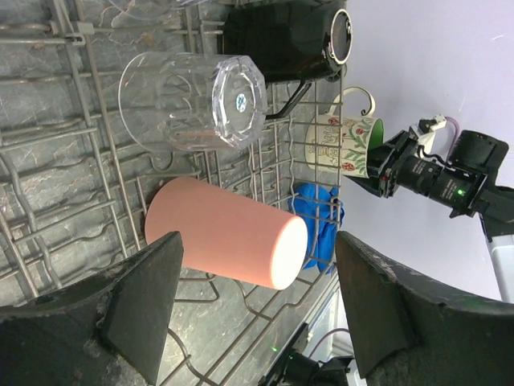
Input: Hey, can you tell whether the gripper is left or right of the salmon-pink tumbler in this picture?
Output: right
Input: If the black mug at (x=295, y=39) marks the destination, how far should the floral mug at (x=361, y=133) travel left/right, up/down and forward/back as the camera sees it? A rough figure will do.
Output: left by 0.13 m / up by 0.04 m / back by 0.22 m
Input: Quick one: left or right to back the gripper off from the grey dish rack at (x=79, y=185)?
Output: right
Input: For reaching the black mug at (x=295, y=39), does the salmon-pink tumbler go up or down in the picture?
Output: up
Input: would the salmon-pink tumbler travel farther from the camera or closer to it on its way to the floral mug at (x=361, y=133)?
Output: farther
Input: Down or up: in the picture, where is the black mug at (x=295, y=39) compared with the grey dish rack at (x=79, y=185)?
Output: up
